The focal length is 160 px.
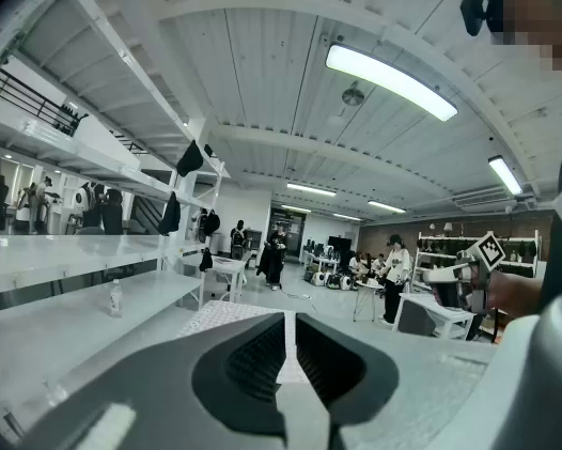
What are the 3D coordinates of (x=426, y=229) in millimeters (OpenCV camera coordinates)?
(4025, 74, 3507)

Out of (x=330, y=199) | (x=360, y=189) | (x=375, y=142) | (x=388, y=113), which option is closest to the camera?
(x=388, y=113)

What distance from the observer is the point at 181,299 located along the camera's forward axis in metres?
1.862

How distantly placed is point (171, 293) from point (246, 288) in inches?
89.01

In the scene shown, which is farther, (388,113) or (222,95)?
(222,95)

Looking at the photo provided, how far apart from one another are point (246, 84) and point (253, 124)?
79.5 cm

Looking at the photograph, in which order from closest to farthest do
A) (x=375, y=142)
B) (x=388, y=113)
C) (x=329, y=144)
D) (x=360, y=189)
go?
(x=388, y=113), (x=375, y=142), (x=329, y=144), (x=360, y=189)

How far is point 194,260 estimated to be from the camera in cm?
203.9

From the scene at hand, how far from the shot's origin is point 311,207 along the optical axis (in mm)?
4841

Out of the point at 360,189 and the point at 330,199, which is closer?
the point at 360,189

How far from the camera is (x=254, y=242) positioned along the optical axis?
508.3cm

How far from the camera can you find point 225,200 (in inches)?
202.46

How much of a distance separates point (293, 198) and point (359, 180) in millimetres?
2051

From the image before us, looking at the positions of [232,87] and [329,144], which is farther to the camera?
[329,144]

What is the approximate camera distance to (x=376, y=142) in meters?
2.108

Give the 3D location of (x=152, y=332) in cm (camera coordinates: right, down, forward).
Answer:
(-120.7, 98.0, 108.5)

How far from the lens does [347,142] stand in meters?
2.336

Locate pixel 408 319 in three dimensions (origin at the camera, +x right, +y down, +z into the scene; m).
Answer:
(1.318, 0.965, 1.231)

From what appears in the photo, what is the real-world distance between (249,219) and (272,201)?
962 mm

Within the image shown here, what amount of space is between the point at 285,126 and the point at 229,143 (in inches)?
52.88

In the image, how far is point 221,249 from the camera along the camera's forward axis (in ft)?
16.666

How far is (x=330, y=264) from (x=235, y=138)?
430.0 centimetres

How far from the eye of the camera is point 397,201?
4.063 m
